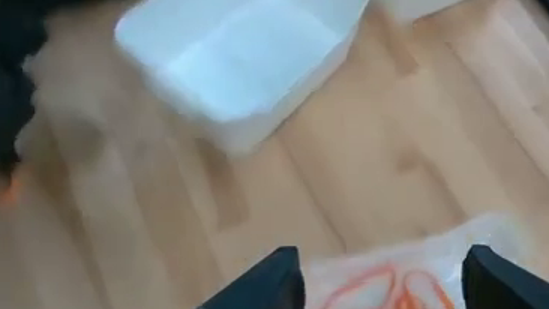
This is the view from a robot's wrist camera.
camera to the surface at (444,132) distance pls 469 millimetres.
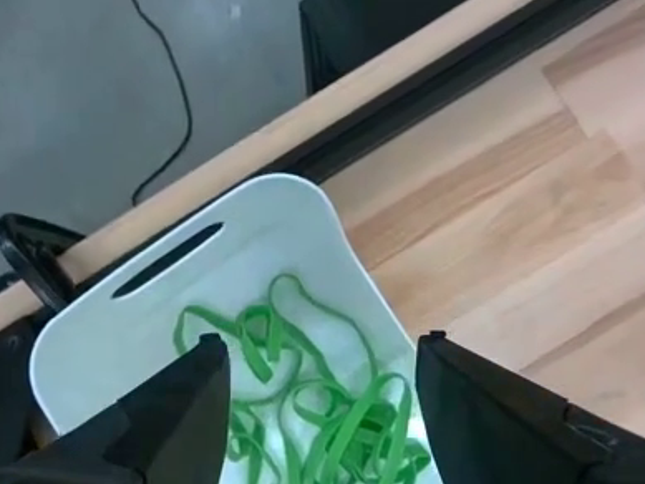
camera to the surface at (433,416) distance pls 97 millimetres.
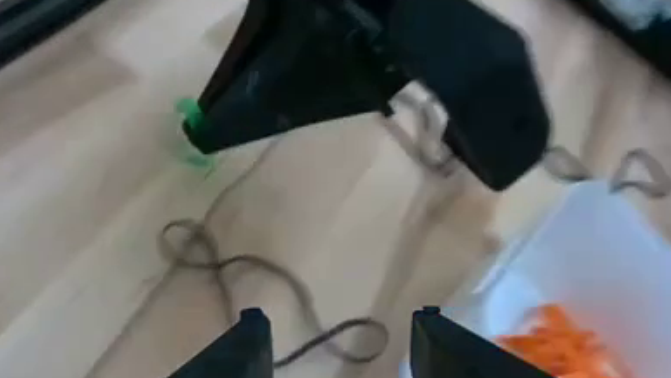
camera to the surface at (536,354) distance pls 303 millimetres.
